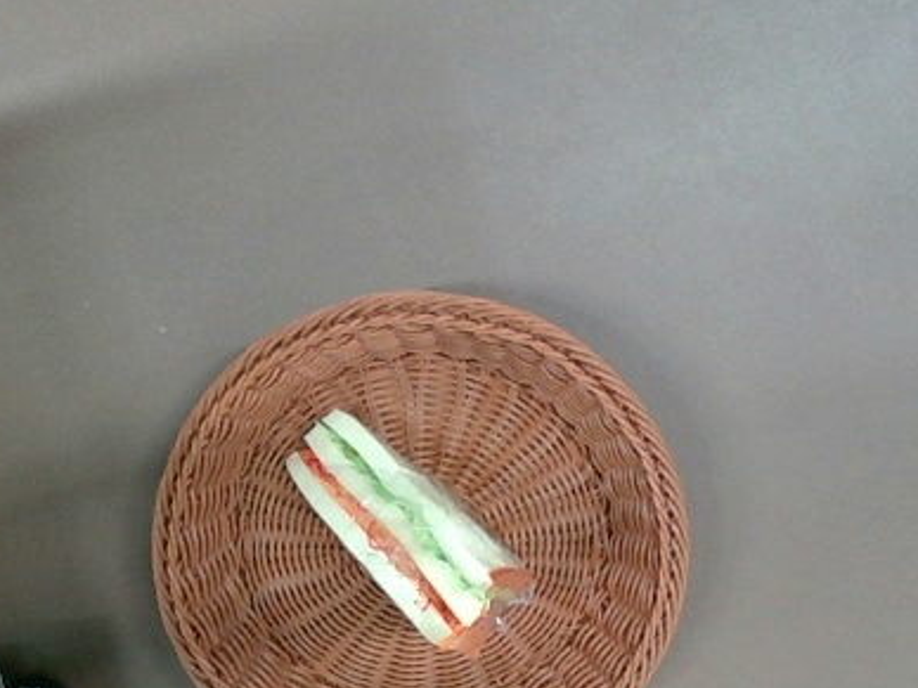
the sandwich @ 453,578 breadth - 56 millimetres
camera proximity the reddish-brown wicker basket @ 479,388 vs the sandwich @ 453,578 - the sandwich
